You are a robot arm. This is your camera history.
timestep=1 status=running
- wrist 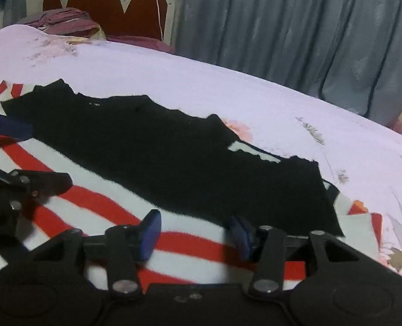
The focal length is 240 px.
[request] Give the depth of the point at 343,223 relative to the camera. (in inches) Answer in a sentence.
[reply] It's 7.3 inches away.
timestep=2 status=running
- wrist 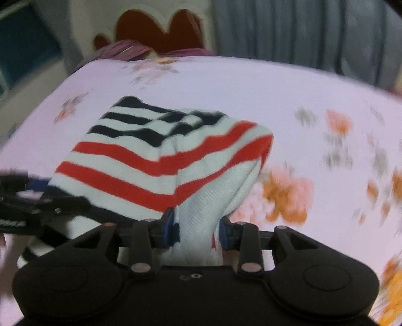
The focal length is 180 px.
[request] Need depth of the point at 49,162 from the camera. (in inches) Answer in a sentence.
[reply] Its depth is about 10.2 inches.
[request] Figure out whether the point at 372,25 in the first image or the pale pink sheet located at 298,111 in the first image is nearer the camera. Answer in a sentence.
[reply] It looks like the pale pink sheet located at 298,111 in the first image is nearer.
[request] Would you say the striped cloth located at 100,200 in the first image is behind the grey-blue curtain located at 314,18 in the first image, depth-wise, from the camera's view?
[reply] No.
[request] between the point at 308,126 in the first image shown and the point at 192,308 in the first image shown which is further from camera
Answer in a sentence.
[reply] The point at 308,126 in the first image shown is further away.
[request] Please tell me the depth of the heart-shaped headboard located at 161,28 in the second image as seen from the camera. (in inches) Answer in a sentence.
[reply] It's 49.6 inches away.
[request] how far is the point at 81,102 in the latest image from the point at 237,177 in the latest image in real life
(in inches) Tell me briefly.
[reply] Somewhere around 17.3 inches.
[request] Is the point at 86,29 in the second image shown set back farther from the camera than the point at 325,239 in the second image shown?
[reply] Yes.
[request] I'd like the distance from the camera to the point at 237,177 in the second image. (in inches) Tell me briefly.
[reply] Depth: 5.6 inches.
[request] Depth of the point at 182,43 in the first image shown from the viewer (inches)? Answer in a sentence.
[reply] I'd say 53.7 inches.
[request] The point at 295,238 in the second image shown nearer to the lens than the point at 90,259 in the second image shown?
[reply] No.
